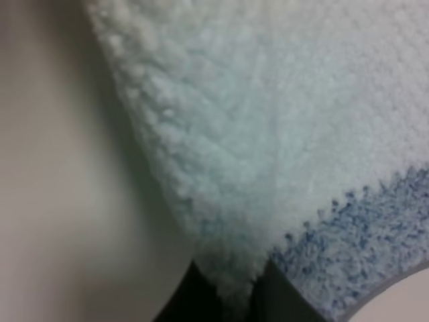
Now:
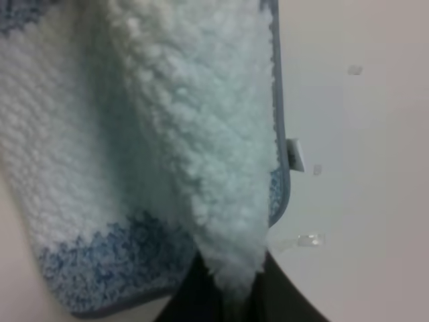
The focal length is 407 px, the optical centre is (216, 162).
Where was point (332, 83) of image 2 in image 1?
out of view
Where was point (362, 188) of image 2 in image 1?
out of view
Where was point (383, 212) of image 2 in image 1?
out of view
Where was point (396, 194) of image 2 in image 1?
out of view
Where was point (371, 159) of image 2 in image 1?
out of view
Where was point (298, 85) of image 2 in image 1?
out of view
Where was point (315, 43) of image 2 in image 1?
out of view
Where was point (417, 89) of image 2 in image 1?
out of view
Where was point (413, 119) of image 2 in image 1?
out of view
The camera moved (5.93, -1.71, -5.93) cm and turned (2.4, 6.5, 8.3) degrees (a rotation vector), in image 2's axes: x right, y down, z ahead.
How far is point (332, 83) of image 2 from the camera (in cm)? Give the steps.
Same point in image 1: out of view, so can't triangulate
Depth by eye ≈ 25.9 cm
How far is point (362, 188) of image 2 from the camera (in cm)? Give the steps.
Same point in image 1: out of view, so can't triangulate
Depth by eye ≈ 28.6 cm
